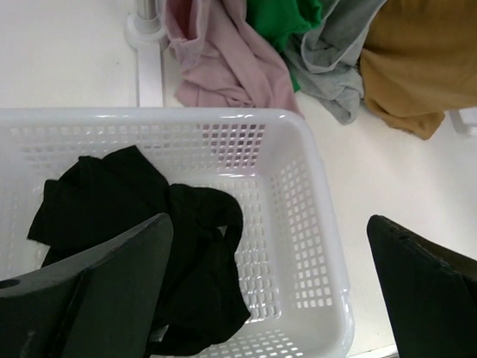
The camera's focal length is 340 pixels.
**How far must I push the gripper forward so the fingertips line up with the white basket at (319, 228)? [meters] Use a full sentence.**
The forward distance from the fingertips along the gripper's pointing direction to the white basket at (319, 228) is 0.104 meters.

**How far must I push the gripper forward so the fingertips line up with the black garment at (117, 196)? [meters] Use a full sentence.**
The forward distance from the fingertips along the gripper's pointing direction to the black garment at (117, 196) is 0.107 meters.

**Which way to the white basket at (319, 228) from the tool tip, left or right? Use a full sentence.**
Aligning the TCP with the white basket at (319, 228) requires a shift to the right.

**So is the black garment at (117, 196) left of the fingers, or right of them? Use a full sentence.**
Measured against the claw, the black garment at (117, 196) lies left.

